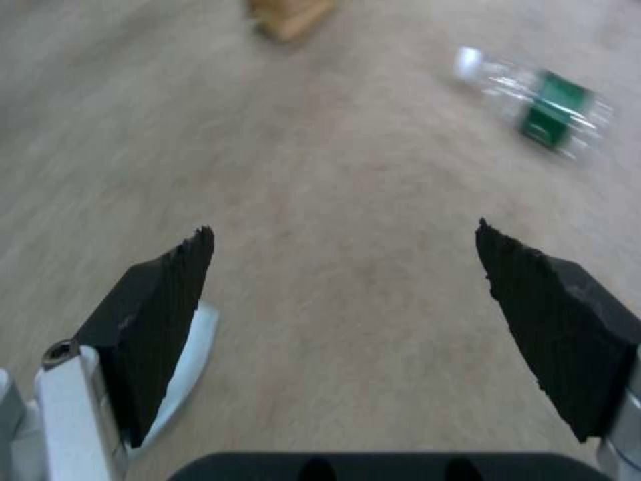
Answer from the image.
[request] Which one's further back, point (x=317, y=192) or point (x=177, y=25)?
[reply] Point (x=177, y=25)
[request] Which one's further back, point (x=308, y=125) or point (x=150, y=234)?
[reply] Point (x=308, y=125)
[request] Which one's further back, point (x=76, y=73) or point (x=154, y=236)?
[reply] Point (x=76, y=73)
[request] camera to point (x=65, y=200) distance pls
Give it in centimetres.
[reply] About 34.5 centimeters
